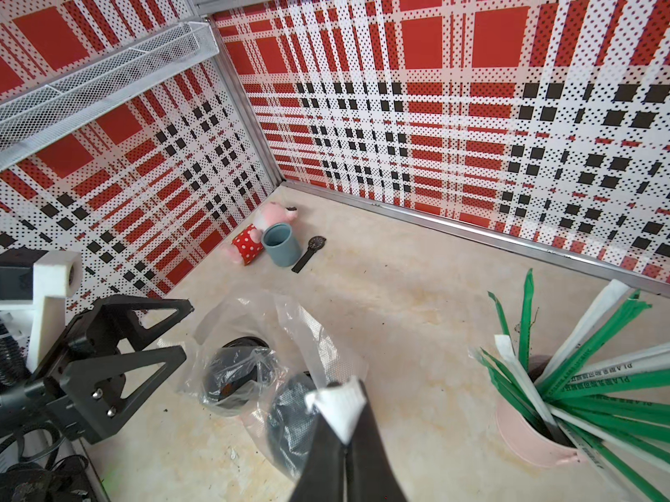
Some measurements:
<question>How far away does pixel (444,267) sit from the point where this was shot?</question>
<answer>58 centimetres</answer>
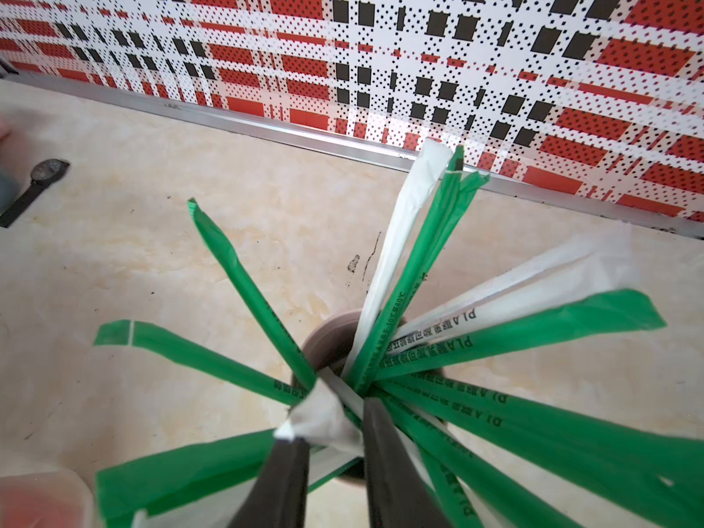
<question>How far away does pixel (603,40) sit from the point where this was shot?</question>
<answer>29 centimetres</answer>
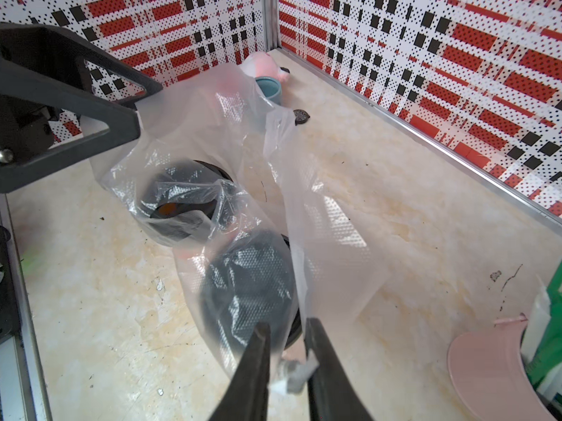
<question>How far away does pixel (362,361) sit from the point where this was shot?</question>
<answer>30 centimetres</answer>
